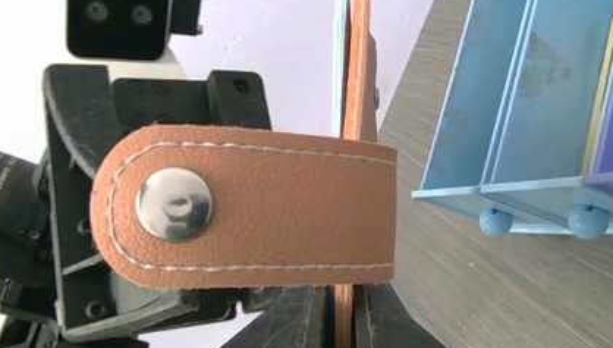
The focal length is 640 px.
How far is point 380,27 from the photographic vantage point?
0.729m

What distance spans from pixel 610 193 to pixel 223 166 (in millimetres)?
215

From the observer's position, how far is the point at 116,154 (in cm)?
8.2

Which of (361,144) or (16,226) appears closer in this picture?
(361,144)

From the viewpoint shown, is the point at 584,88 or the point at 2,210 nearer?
the point at 2,210

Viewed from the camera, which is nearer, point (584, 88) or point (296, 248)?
point (296, 248)

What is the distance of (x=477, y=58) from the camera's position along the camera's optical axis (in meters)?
0.409

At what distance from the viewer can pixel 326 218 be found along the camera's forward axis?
3.52 inches

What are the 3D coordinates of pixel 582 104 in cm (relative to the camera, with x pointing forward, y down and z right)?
(34.5, -3.9, 15.5)

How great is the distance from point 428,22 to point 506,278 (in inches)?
13.40

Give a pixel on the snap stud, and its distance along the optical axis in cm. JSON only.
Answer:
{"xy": [175, 204], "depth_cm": 8.2}

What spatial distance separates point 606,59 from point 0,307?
0.349 m

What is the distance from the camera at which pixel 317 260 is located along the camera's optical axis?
0.088 metres

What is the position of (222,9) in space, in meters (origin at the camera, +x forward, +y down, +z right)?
(0.693, -0.175, -0.088)

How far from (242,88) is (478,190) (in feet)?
0.443

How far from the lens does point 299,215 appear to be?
8.8cm

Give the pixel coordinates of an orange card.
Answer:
(603, 85)

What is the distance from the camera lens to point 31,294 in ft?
1.085

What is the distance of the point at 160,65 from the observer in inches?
11.20
